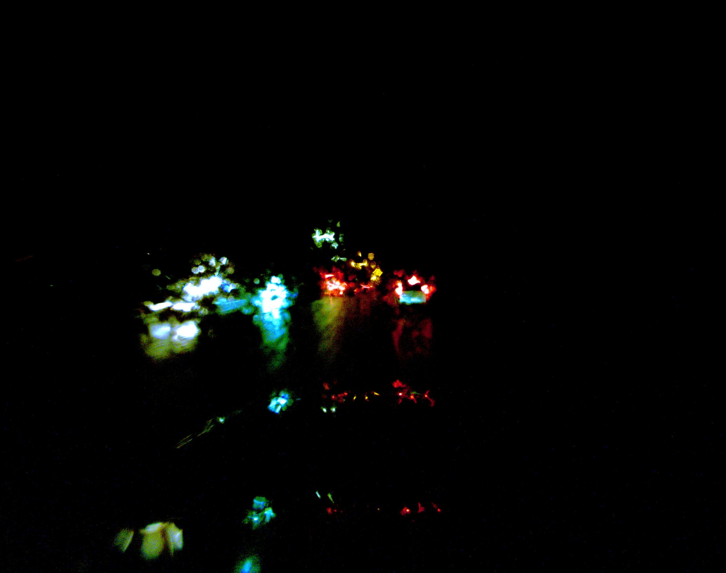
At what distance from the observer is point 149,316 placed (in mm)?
15031

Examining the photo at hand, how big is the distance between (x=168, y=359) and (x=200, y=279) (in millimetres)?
18480

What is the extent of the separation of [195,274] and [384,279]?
54.3 ft

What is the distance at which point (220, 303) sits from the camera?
16723 millimetres

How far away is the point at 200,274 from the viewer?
72.2 feet

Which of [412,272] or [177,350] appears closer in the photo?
[177,350]

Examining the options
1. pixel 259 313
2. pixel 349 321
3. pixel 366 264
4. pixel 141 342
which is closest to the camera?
pixel 141 342

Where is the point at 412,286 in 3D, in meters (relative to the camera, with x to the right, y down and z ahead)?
(2.39, 0.06, 14.45)

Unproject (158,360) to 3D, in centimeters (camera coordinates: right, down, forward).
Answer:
(-456, 163, 592)

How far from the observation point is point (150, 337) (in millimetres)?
8661

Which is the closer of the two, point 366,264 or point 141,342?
point 141,342

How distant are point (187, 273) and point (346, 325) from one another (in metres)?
18.2

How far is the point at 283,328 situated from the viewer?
21.4 meters

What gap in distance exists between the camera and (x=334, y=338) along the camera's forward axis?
7755mm

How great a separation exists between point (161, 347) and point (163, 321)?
8.19 metres

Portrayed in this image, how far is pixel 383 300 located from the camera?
1449 cm

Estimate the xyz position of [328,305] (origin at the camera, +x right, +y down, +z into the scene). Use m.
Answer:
(-7.81, 4.02, 54.29)

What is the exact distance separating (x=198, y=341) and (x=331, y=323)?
4667mm

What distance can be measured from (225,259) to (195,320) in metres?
48.5

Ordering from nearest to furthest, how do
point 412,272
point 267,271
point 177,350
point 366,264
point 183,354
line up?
1. point 183,354
2. point 177,350
3. point 412,272
4. point 267,271
5. point 366,264

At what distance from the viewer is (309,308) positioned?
72.3 feet

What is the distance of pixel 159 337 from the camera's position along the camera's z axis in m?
8.26

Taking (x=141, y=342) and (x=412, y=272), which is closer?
(x=141, y=342)
